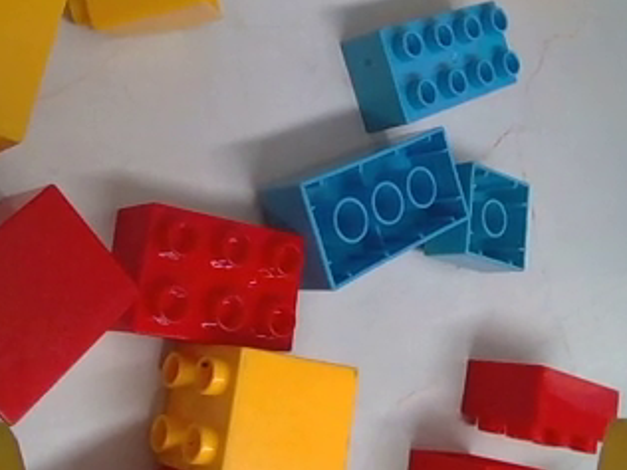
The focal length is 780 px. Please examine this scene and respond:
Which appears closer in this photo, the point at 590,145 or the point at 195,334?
the point at 195,334

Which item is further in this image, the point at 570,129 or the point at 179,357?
the point at 570,129

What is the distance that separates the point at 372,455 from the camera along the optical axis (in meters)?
0.254

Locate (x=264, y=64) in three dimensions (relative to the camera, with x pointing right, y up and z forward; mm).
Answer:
(-15, 53, 237)

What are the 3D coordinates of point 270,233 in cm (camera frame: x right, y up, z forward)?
(-1.1, 0.1, 20.9)

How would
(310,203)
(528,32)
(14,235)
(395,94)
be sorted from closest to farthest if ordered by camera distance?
(14,235)
(310,203)
(395,94)
(528,32)

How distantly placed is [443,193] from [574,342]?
11.3 cm

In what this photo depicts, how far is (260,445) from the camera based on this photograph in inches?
7.47

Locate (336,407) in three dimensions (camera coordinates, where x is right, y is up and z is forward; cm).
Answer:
(0.6, -4.4, 20.5)

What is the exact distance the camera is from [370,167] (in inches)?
9.52

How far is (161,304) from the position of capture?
185 millimetres

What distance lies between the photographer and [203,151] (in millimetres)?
221

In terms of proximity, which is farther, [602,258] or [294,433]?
[602,258]

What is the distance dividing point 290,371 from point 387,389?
7.2 cm

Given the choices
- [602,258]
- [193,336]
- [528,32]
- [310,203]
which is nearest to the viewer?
[193,336]

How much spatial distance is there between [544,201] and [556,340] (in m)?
0.056

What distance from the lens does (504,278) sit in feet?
0.992

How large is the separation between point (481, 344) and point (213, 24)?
0.496 feet

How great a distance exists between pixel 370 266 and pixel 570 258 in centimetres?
13.9

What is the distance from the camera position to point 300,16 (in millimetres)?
246

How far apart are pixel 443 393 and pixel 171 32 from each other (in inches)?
6.03

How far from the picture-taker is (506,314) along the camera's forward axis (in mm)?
301

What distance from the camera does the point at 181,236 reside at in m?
0.193
